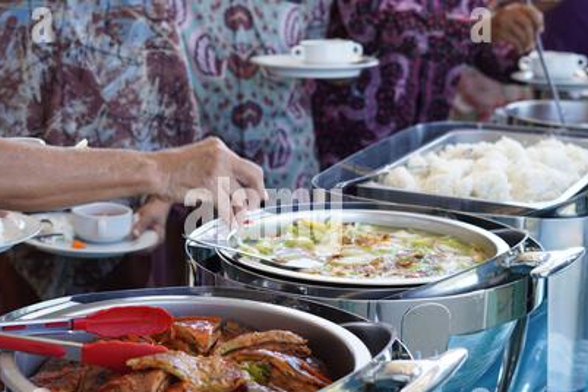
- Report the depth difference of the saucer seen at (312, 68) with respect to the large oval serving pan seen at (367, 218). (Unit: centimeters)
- 78 cm.
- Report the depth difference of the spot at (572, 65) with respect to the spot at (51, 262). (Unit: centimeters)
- 42 cm.
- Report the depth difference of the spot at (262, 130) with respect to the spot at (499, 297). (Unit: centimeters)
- 135 cm.
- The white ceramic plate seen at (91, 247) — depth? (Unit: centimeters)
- 250 cm.
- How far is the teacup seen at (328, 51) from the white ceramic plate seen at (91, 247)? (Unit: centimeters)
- 66 cm.
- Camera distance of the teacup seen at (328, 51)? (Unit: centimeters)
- 286 cm.
